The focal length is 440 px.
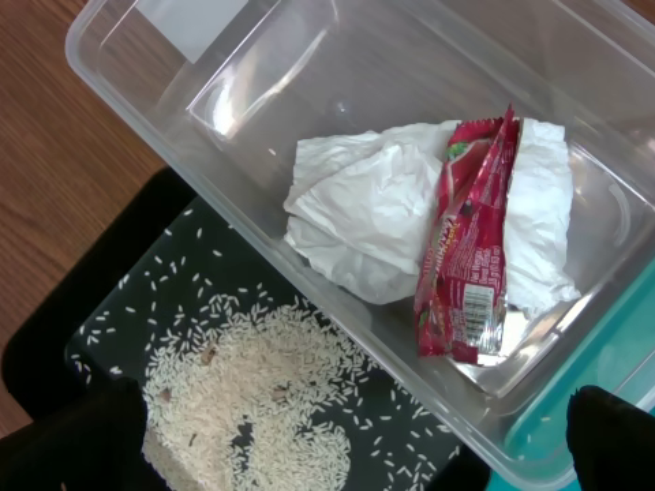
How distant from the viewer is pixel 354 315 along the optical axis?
0.203 metres

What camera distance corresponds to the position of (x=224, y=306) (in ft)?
1.020

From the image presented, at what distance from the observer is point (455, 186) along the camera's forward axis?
0.233m

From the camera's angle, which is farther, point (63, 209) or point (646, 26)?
point (63, 209)

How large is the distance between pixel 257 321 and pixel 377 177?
0.436ft

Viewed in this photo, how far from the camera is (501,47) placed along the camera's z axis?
27.9 centimetres

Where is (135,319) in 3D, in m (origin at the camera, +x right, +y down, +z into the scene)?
(-0.135, 0.053, 0.323)

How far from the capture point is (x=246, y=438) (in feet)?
0.984

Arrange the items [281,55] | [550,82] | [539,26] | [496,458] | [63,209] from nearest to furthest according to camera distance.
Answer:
[496,458], [539,26], [550,82], [281,55], [63,209]

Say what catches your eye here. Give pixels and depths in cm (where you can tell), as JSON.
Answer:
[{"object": "red printed wrapper", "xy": [467, 244], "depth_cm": 23.1}, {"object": "clear tub", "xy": [195, 82]}]

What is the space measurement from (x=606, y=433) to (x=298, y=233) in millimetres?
174

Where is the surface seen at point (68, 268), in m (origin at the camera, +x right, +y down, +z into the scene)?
(-0.190, 0.017, 0.340)

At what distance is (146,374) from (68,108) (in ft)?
0.689

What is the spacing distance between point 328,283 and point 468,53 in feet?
0.608

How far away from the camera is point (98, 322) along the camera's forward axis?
1.078ft

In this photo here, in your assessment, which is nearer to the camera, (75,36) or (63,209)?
(75,36)

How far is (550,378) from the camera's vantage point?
0.848 ft

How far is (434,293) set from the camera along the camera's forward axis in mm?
207
